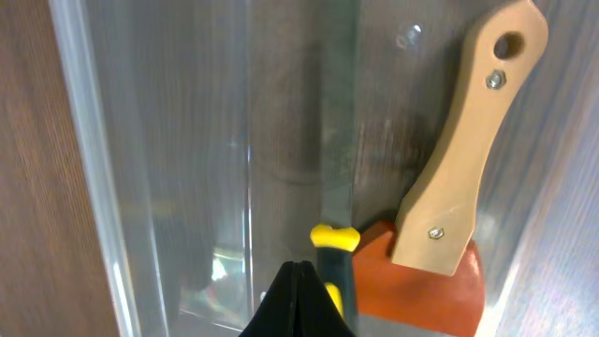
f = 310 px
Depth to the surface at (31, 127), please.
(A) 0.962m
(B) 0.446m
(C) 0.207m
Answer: C
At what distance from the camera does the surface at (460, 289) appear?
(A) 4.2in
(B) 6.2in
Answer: B
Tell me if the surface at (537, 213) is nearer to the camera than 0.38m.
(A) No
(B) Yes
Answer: B
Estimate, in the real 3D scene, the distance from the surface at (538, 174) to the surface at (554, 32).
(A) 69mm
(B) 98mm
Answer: A
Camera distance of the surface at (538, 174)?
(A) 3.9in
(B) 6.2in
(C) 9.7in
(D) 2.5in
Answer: B
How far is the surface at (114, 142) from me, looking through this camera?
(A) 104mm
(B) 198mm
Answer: B
